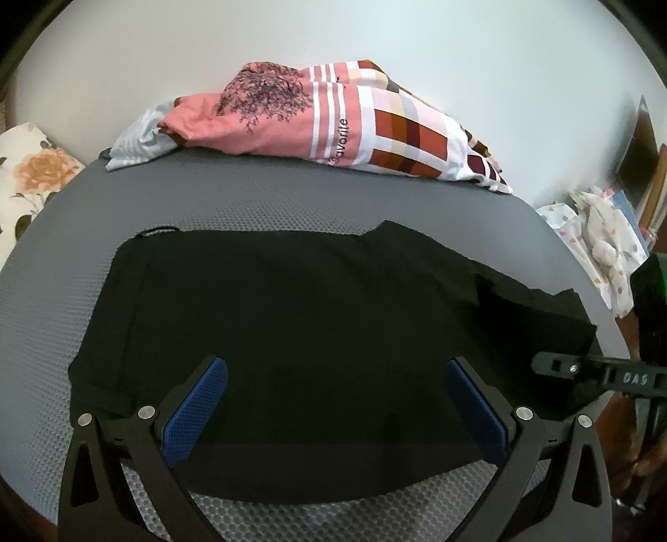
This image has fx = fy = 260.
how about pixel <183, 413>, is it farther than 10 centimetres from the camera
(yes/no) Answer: No
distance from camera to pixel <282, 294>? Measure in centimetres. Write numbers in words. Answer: Nineteen centimetres
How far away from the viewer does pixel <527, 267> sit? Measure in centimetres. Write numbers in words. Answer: Thirty-four centimetres
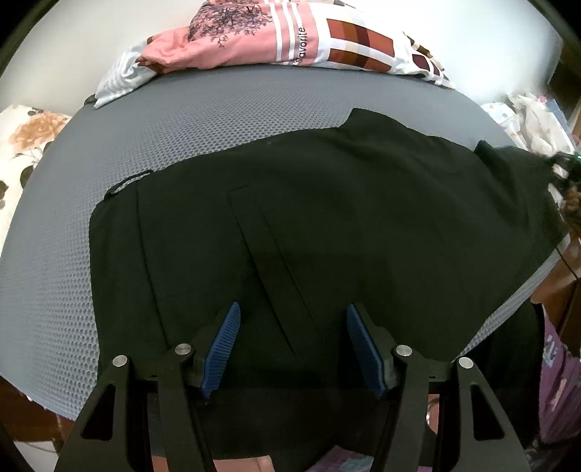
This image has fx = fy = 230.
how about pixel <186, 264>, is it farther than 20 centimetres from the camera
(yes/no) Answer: No
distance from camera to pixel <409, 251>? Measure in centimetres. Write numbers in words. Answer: Fifteen centimetres
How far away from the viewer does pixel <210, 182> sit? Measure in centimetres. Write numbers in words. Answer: Sixteen centimetres
